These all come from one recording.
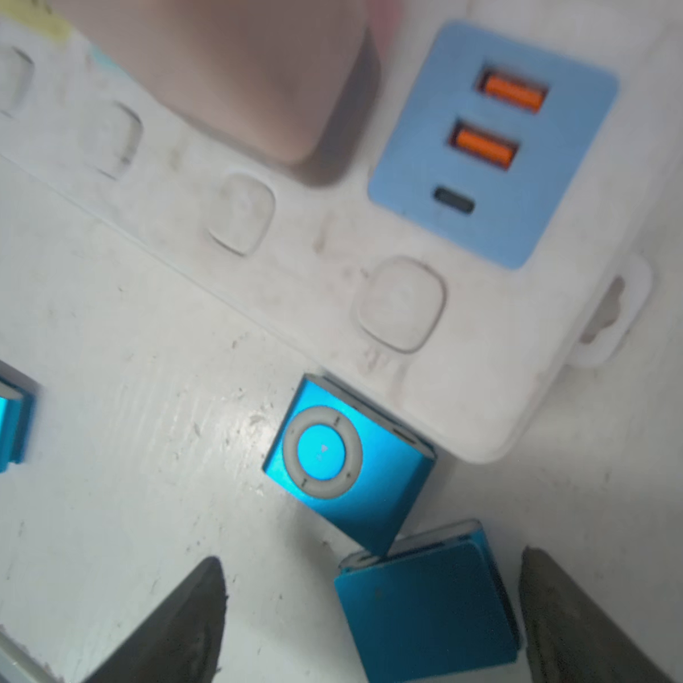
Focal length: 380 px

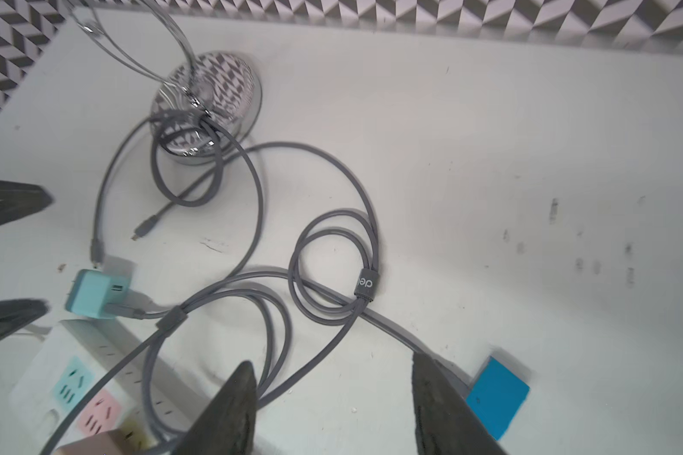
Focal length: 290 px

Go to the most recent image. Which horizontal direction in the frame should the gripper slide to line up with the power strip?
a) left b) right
a
